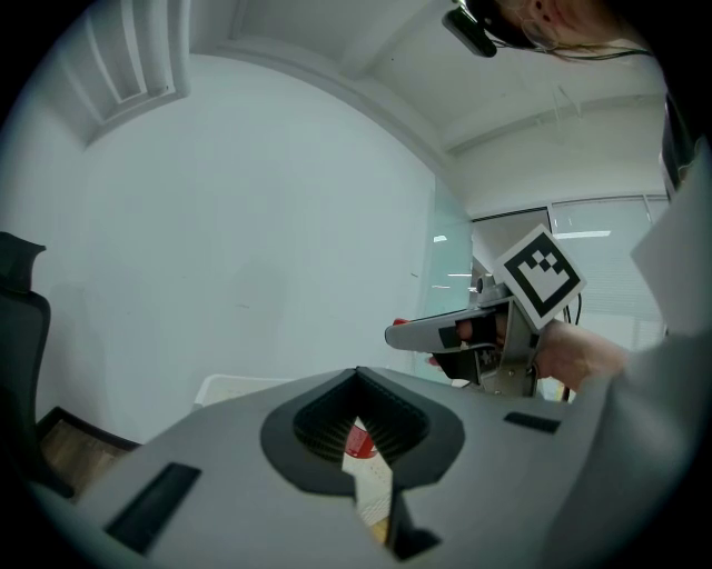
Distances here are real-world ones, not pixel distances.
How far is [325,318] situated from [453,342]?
0.779 m

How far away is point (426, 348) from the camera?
0.147m

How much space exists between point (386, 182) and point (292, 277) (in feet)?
2.977

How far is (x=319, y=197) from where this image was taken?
81.7 centimetres

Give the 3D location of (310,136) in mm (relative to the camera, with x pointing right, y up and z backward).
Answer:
(-256, 847, -755)

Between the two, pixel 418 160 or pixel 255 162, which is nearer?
pixel 255 162

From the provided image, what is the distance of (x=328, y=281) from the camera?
2.844ft

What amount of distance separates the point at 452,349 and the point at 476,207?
89.98 inches

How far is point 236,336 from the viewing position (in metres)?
0.628

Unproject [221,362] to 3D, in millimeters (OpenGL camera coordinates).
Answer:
(-593, -348, -588)

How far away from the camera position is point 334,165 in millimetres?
848

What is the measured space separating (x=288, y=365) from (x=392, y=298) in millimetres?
750

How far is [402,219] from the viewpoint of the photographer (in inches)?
45.39

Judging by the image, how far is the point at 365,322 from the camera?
1006 mm

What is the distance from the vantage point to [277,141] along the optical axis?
26.15 inches

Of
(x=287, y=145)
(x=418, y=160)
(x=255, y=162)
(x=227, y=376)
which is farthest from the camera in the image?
(x=418, y=160)

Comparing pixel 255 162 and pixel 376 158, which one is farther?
pixel 376 158
